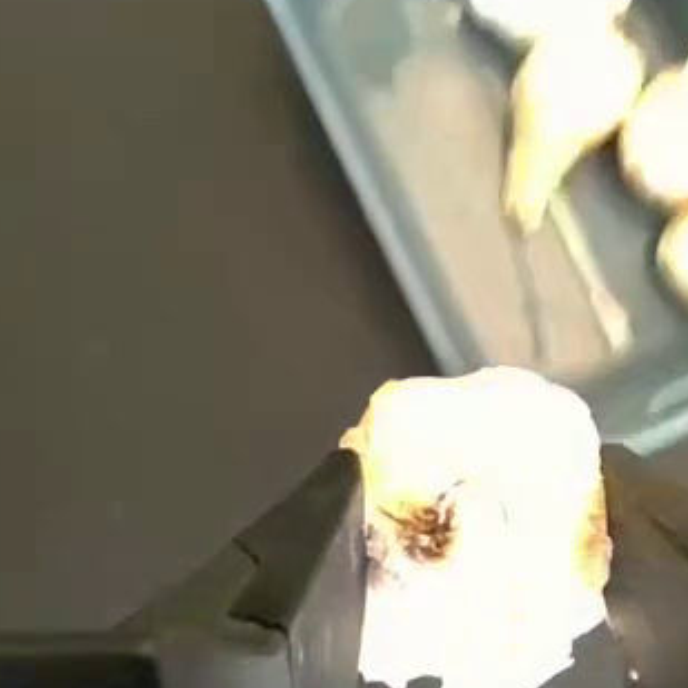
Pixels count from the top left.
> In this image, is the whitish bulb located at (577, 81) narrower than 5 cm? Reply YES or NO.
YES.
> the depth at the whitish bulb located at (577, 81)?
In this image, the depth of the whitish bulb located at (577, 81) is roughly 22.9 cm.
